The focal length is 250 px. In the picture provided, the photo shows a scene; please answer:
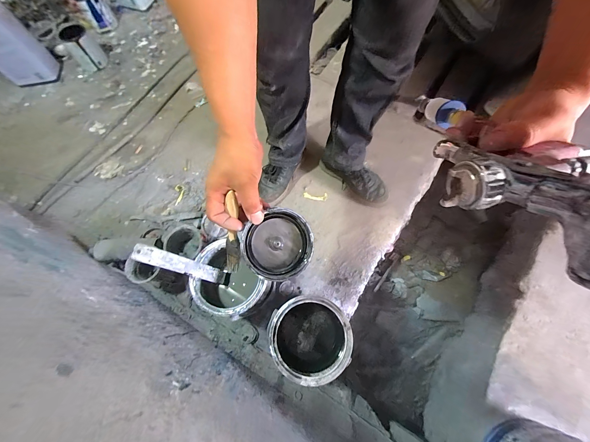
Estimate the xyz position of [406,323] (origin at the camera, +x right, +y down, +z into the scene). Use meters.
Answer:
(0.398, 0.364, 0.903)

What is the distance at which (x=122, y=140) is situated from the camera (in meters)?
0.931

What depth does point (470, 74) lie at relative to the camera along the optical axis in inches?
35.41

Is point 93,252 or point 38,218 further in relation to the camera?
point 38,218

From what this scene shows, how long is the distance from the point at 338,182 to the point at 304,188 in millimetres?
110

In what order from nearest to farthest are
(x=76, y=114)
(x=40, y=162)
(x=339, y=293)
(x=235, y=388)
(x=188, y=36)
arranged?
(x=188, y=36)
(x=235, y=388)
(x=339, y=293)
(x=40, y=162)
(x=76, y=114)

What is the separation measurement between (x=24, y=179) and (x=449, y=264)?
5.169 feet

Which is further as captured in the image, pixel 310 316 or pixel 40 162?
pixel 40 162

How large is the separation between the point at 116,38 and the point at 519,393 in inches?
79.42

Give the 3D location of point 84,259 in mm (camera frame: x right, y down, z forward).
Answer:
(-541, 100, 653)

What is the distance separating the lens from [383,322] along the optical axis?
0.908 metres

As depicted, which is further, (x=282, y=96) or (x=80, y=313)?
(x=282, y=96)

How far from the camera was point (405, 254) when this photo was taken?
0.972m

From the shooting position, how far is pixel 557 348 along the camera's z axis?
67.4 cm

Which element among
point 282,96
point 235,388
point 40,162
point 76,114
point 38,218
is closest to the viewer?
point 235,388

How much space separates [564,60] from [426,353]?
2.936 ft

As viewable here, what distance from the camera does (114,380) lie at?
31.3 cm

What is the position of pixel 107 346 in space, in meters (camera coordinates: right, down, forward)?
(-0.266, 0.179, 0.361)

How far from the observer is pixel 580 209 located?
145 mm

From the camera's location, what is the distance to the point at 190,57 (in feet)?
3.574

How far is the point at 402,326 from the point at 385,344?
0.087 m

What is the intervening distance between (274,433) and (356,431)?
1.022 feet

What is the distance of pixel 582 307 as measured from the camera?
28.23 inches
